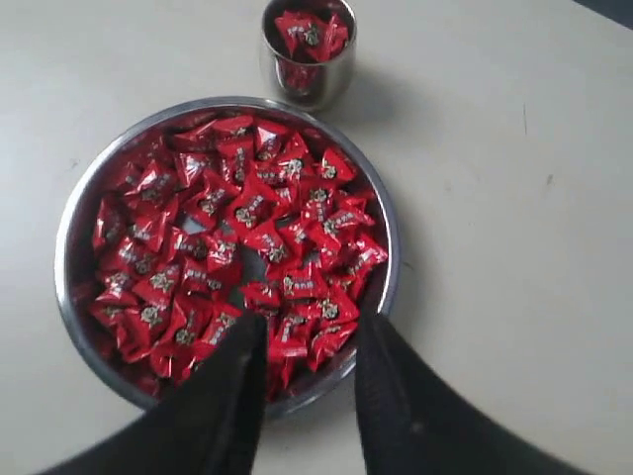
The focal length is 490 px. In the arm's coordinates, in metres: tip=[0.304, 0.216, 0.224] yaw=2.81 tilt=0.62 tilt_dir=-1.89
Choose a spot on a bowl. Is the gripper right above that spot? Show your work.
Bowl: pixel (75, 262)
Spot straight below the gripper: (309, 347)
Gap right in the image ≈ -0.161 m
Gap up in the image ≈ 0.055 m
Image right, in the arm's axes = (cos(yaw), sin(yaw)) = (cos(2.81), sin(2.81)) = (-0.946, 0.326)
Image up, in the arm's axes = (-sin(yaw), cos(yaw)) = (-0.326, -0.946)
Move = gap right × image right + gap up × image up = -0.161 × (-0.946, 0.326) + 0.055 × (-0.326, -0.946) = (0.134, -0.105) m
New position = tip + move = (0.304, 0.216) + (0.134, -0.105) = (0.438, 0.111) m
Length of the move = √(0.134² + (-0.105)²) = 0.170 m
Lined up (within 0.02 m)? 0.170 ≥ 0.02, so no
